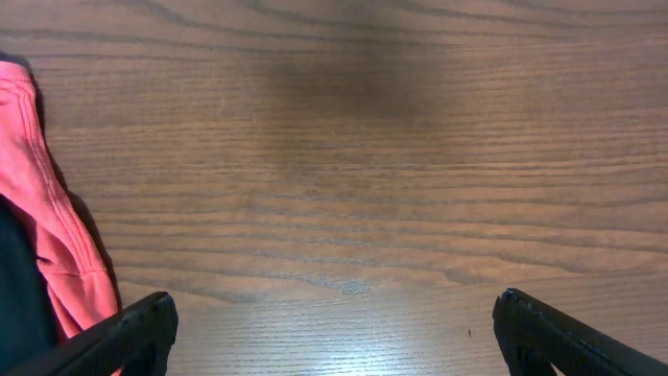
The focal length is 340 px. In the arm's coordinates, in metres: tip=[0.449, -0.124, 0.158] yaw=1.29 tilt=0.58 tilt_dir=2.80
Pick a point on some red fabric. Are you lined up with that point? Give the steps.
Red fabric: at (70, 264)
Going straight down, the gripper lands at: (326, 259)
Offset right in the picture ≈ -0.185 m
Offset up in the picture ≈ -0.004 m
Picture right, in the arm's axes = (cos(yaw), sin(yaw)) = (cos(1.29), sin(1.29)) = (0.277, 0.961)
Picture up, in the arm's axes = (-sin(yaw), cos(yaw)) = (-0.961, 0.277)
Move = offset right · picture right + offset up · picture up = -0.185 · (0.277, 0.961) + (-0.004) · (-0.961, 0.277) = (-0.047, -0.179) m
New position = tip + move = (0.449, -0.124) + (-0.047, -0.179) = (0.402, -0.303) m
Distance to move = √((-0.047)² + (-0.179)²) = 0.185 m
Lined up (within 0.02 m)? 0.185 ≥ 0.02, so no
